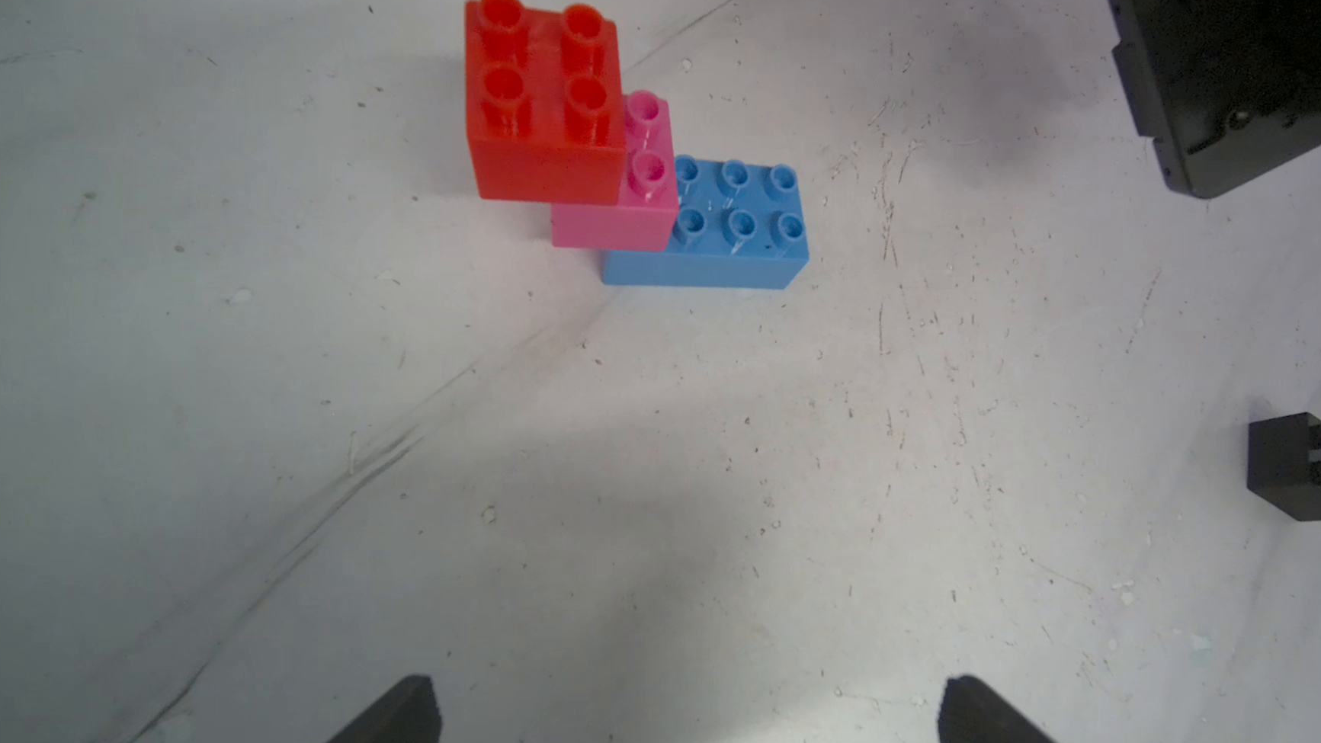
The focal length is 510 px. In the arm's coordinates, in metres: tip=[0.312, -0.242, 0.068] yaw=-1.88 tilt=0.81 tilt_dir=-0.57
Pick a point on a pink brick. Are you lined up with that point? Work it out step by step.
Pink brick: at (629, 226)
Going straight down, the gripper lands at: (649, 669)
Offset right in the picture ≈ -0.015 m
Offset up in the picture ≈ 0.105 m
Picture right, in the arm's axes = (cos(yaw), sin(yaw)) = (cos(-1.88), sin(-1.88)) = (-0.304, -0.953)
Picture up, in the arm's axes = (-sin(yaw), cos(yaw)) = (0.953, -0.304)
Move = offset right * picture right + offset up * picture up = -0.015 * (-0.304, -0.953) + 0.105 * (0.953, -0.304) = (0.105, -0.018) m
Goal = tip + move = (0.312, -0.242) + (0.105, -0.018) = (0.417, -0.260) m
Distance to move = sqrt(0.105^2 + (-0.018)^2) = 0.107 m
Lined up (within 0.02 m)? 0.107 >= 0.02, so no
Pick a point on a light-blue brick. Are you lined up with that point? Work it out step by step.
Light-blue brick: at (741, 242)
Going straight down, the gripper lands at: (649, 669)
Offset right in the picture ≈ 0.020 m
Offset up in the picture ≈ 0.111 m
Picture right, in the arm's axes = (cos(yaw), sin(yaw)) = (cos(-1.88), sin(-1.88)) = (-0.304, -0.953)
Picture up, in the arm's axes = (-sin(yaw), cos(yaw)) = (0.953, -0.304)
Move = offset right * picture right + offset up * picture up = 0.020 * (-0.304, -0.953) + 0.111 * (0.953, -0.304) = (0.100, -0.053) m
Goal = tip + move = (0.312, -0.242) + (0.100, -0.053) = (0.412, -0.295) m
Distance to move = sqrt(0.100^2 + (-0.053)^2) = 0.113 m
Lined up (within 0.02 m)? 0.113 >= 0.02, so no
